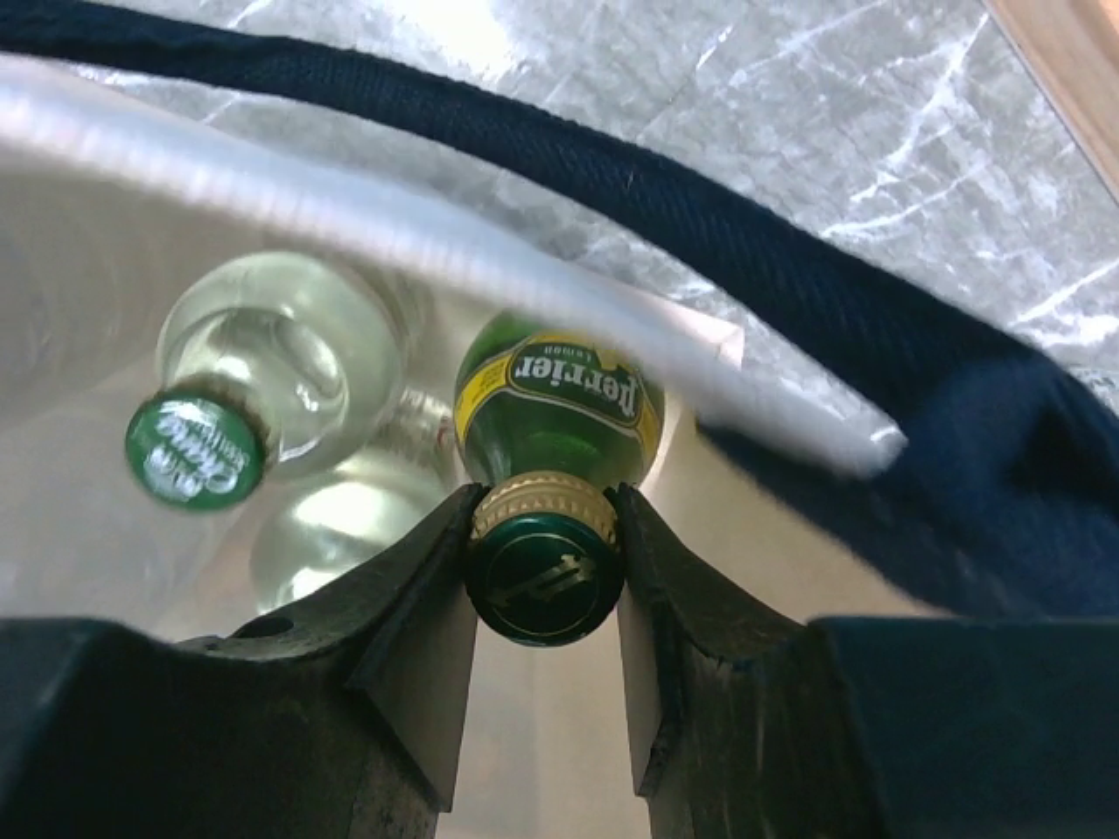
> Edge to edge, how wide is the beverage bottle seen at (282, 353)?
A: 0.127 metres
B: 0.013 metres
C: 0.028 metres
D: 0.059 metres
D
> How far would I have to move to get from the beverage bottle seen at (282, 353) to the green Perrier bottle seen at (556, 418) in a straight line?
A: 0.037 metres
B: 0.071 metres
C: 0.020 metres
D: 0.135 metres
B
